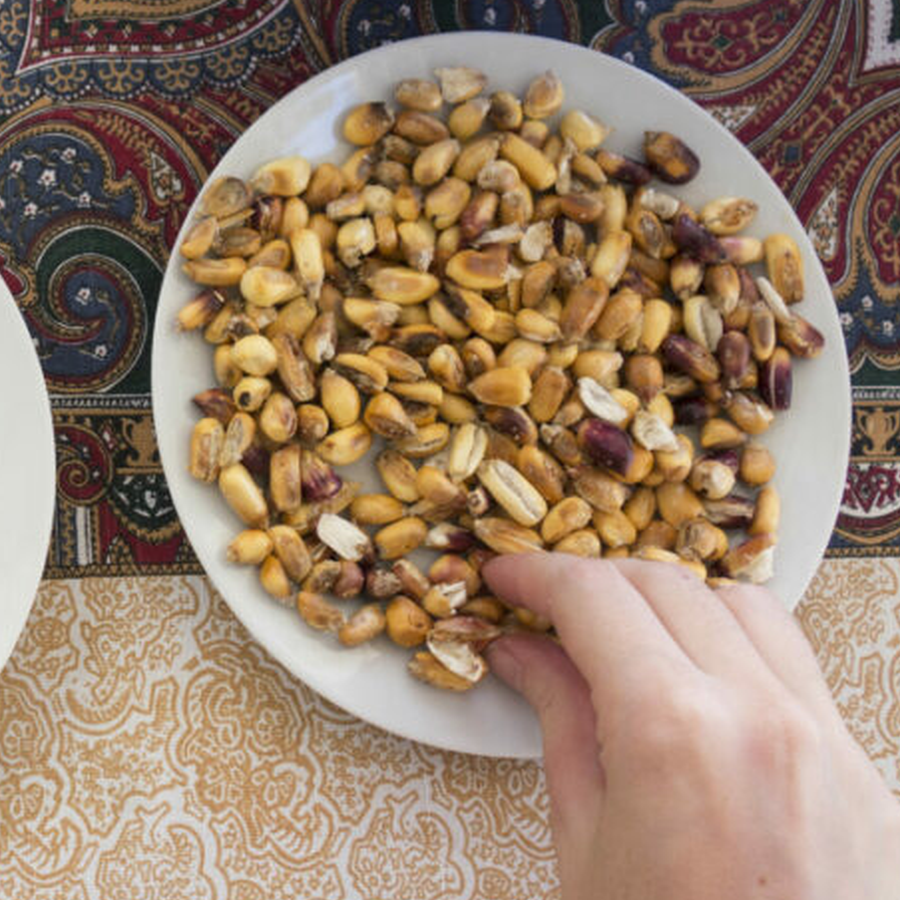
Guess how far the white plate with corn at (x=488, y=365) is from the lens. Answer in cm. I'd estimate 44.1 centimeters.
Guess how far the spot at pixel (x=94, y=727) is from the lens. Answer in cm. I'd estimate 46.0 centimeters.
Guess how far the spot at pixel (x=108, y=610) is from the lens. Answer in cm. I'd estimate 46.1 centimeters.
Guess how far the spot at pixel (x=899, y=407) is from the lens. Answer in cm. I'd estimate 48.5 centimeters.
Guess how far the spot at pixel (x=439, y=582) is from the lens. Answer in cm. I'd estimate 43.9 centimeters.
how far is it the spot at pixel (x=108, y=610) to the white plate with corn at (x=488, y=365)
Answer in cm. Close to 11.2 centimeters.
